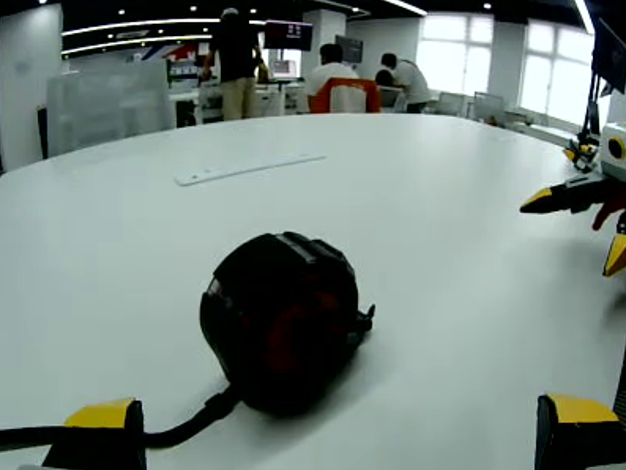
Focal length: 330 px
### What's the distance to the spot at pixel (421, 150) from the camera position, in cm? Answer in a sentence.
Relative to the camera, the spot at pixel (421, 150) sits at a depth of 78.6 cm.

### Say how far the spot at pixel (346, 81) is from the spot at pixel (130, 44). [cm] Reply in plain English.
Straight-line distance, the spot at pixel (346, 81) to the spot at pixel (130, 44): 543.0 cm.

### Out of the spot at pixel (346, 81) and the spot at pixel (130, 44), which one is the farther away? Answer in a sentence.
As for the spot at pixel (346, 81) and the spot at pixel (130, 44), the farther away is the spot at pixel (130, 44).

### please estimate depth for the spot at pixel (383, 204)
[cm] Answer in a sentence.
The range from the camera to the spot at pixel (383, 204) is 44.7 cm.

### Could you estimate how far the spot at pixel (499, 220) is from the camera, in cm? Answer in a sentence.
The scene depth at the spot at pixel (499, 220) is 41.8 cm.

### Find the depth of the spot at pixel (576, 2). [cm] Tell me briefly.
The spot at pixel (576, 2) sits 262.4 cm from the camera.

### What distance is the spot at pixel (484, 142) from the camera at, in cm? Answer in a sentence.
The photo places the spot at pixel (484, 142) at a depth of 102.5 cm.

